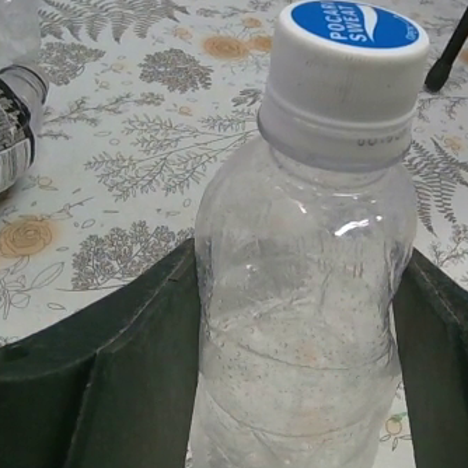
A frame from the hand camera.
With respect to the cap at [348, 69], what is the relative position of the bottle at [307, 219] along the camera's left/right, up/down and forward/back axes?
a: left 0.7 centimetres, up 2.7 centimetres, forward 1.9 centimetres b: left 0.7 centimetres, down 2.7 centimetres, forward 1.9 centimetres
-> b
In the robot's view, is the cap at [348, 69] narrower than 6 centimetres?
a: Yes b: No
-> a
